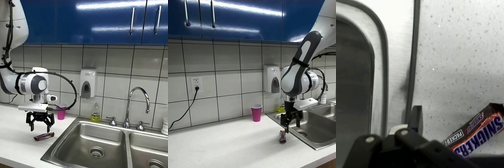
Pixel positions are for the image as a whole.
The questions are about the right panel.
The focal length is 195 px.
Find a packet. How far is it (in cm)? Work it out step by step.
Position in the image: (479, 130)
Edges: (470, 119), (487, 140)
Size in pixels = sqrt((487 - 470)**2 + (140 - 119)**2) = 27 px
Real size ~ 3.2 cm
Depth = focal length * real size / size in pixels = 195 * 3.2 / 27 = 23.1 cm
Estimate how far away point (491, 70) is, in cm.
23.0
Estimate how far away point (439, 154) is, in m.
0.09
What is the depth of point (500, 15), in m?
0.21
